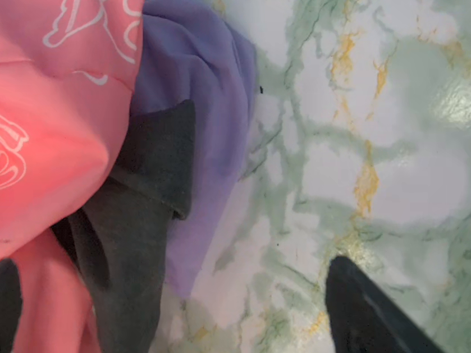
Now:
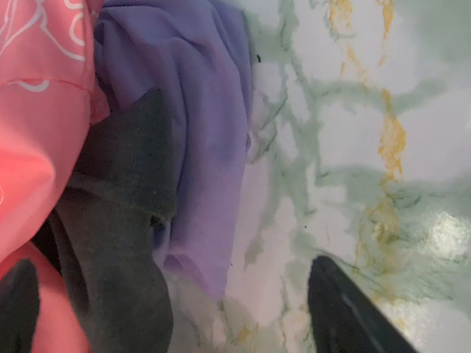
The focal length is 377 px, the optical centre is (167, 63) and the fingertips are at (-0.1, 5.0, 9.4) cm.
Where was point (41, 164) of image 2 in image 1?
[97, 150]
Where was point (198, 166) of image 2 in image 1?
[196, 175]
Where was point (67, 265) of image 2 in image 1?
[82, 245]
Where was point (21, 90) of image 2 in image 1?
[86, 80]
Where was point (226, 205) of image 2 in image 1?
[212, 214]
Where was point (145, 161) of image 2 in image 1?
[178, 164]
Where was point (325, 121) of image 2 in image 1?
[312, 157]
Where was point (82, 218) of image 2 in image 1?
[108, 203]
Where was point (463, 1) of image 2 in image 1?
[442, 83]
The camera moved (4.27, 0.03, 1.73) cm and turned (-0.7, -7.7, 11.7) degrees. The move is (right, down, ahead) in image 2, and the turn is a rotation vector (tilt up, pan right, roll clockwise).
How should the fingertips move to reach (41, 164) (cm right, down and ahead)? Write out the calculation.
In image 1: (97, 150)
Lens distortion: small
With the camera's turn undone = (97, 150) rotated by (0.7, 7.7, -11.7) degrees = (166, 151)
Parallax in x = 166 - 41 = 125 px
Pixels from centre = 166 - 167 = -1 px
Depth = (focal length * move right - pixels from centre * move ahead) / parallax = (377 * 4.27 - (-1) * 1.73) / 125 = (1609.79 - (-1.73)) / 125 = 1611.52 / 125 = 12.9 cm
Right of the camera ≈ -4.3 cm
Down from the camera ≈ 3.3 cm
From the fingertips = (right, down, depth) - fingertips = (-4.3, 3.3, 12.9) - (-0.1, 5.0, 9.4) = (-4.2, -1.7, 3.5) cm
Between the fingers? no
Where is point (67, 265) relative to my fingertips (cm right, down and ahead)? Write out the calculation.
In image 1: (82, 245)
Lens distortion: small
With the camera's turn undone = (82, 245) rotated by (0.7, 7.7, -11.7) degrees = (171, 245)
Parallax in x = 171 - 67 = 104 px
Pixels from centre = 171 - 167 = 4 px
Depth = (focal length * move right - pixels from centre * move ahead) / parallax = (377 * 4.27 - 4 * 1.73) / 104 = (1609.79 - 6.92) / 104 = 1602.87 / 104 = 15.4 cm
Right of the camera ≈ -4.1 cm
Down from the camera ≈ 7.8 cm
From the fingertips = (right, down, depth) - fingertips = (-4.1, 7.8, 15.4) - (-0.1, 5.0, 9.4) = (-4.0, 2.8, 6.0) cm
Between the fingers? no
